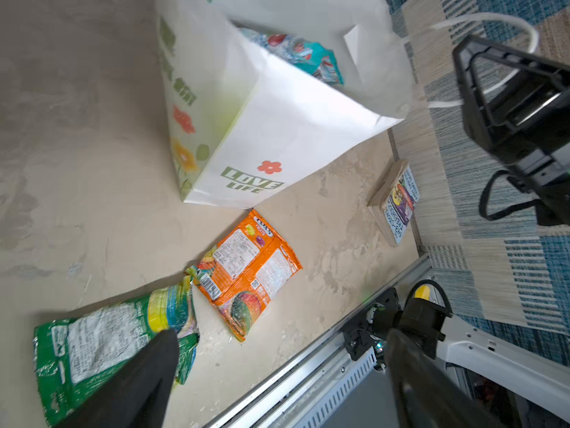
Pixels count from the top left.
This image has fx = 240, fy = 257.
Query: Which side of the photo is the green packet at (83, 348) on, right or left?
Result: left
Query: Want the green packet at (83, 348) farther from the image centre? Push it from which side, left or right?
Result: right
